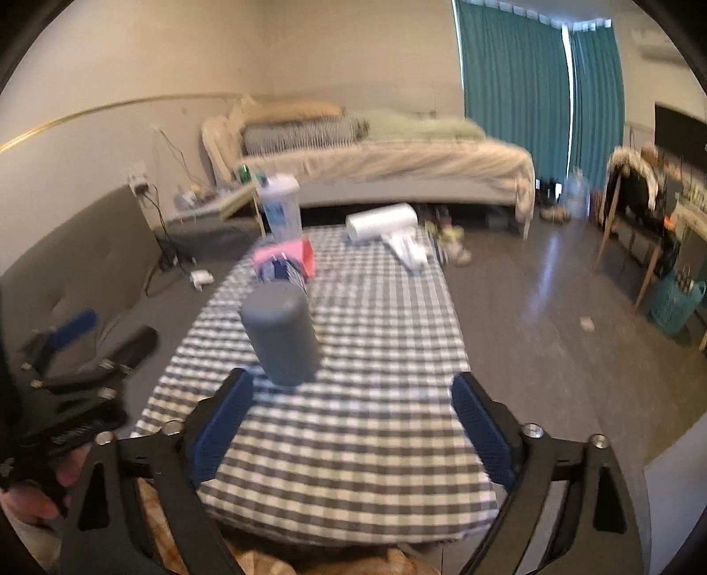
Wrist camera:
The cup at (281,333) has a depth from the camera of 25 cm.
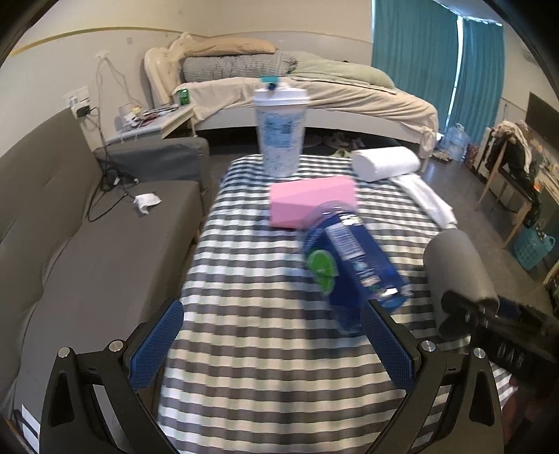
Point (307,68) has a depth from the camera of 141 cm.
